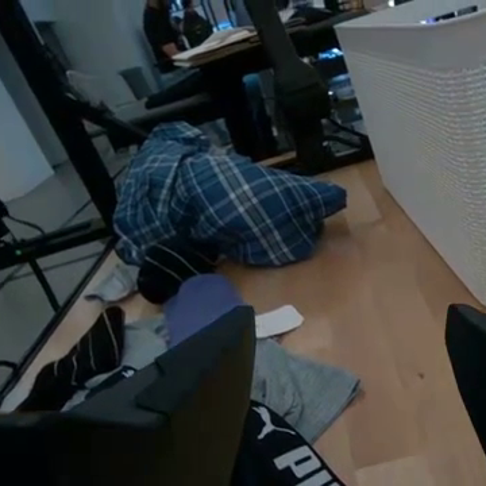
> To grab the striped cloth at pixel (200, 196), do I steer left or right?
left
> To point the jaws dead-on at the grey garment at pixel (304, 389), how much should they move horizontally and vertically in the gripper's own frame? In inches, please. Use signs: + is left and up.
(0.5, -6.5)
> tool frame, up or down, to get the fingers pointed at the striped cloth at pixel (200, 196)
down
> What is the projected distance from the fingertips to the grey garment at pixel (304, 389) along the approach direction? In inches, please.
7.0
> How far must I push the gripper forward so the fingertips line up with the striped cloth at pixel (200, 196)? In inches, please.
16.5
